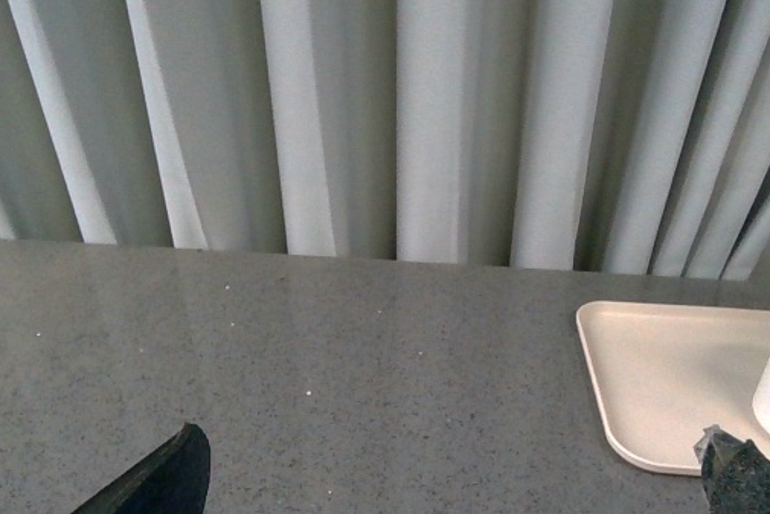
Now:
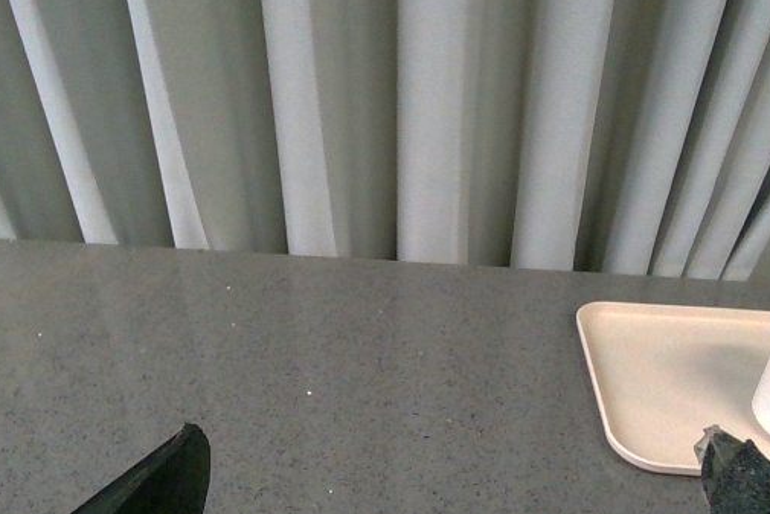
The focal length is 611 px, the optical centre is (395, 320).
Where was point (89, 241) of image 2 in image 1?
[87, 241]
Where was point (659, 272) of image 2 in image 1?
[659, 271]
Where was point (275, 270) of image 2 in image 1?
[274, 270]
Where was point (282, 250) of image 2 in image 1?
[281, 250]
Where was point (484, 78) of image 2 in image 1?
[483, 77]
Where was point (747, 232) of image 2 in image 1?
[748, 231]
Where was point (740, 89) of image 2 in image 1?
[740, 88]
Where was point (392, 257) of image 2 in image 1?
[391, 256]
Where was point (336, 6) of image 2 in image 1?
[335, 6]
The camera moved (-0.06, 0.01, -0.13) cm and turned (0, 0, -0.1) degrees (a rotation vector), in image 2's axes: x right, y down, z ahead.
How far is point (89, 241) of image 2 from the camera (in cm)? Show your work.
Match in image 1: (87, 241)
Lens distortion: small
Without the rotation = (87, 241) rotated by (0, 0, 0.1) degrees = (87, 240)
Parallax in x = 87 - 89 = -2 px, too small to triangulate
Depth by eye ≈ 74.5 cm
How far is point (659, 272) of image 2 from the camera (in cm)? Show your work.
Match in image 1: (659, 271)
Lens distortion: small
Without the rotation = (659, 271) rotated by (0, 0, 0.1) degrees = (659, 271)
Parallax in y = 271 - 272 = -1 px, too small to triangulate
Depth by eye ≈ 67.9 cm
